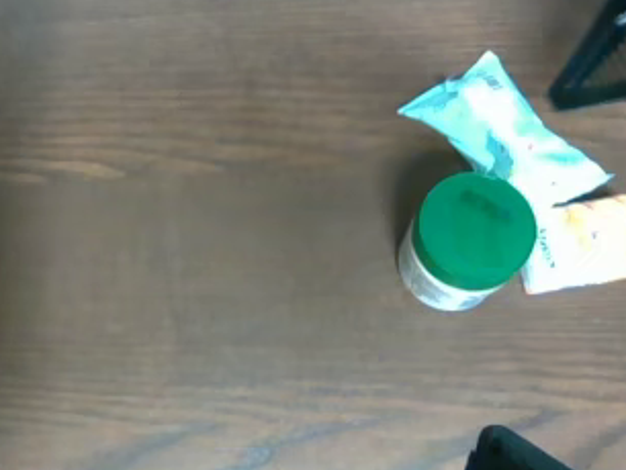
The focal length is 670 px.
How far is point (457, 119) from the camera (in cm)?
47.4
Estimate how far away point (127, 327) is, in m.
0.460
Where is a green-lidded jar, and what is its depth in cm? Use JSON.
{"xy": [471, 238], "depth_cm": 36.8}
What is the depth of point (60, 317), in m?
0.467
